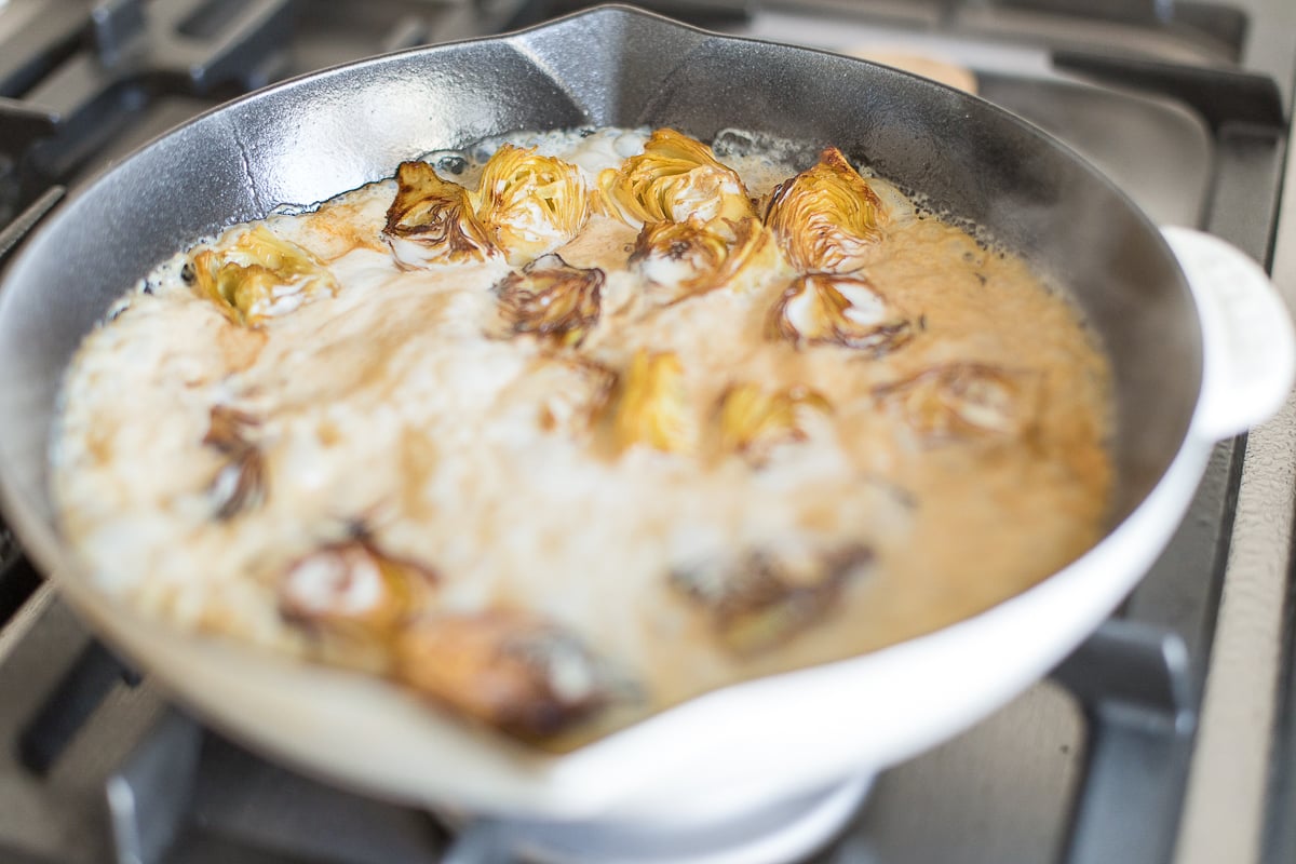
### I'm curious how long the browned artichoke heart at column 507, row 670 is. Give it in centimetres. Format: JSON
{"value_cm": 4.7}

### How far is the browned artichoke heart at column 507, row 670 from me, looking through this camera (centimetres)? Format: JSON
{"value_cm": 38.2}

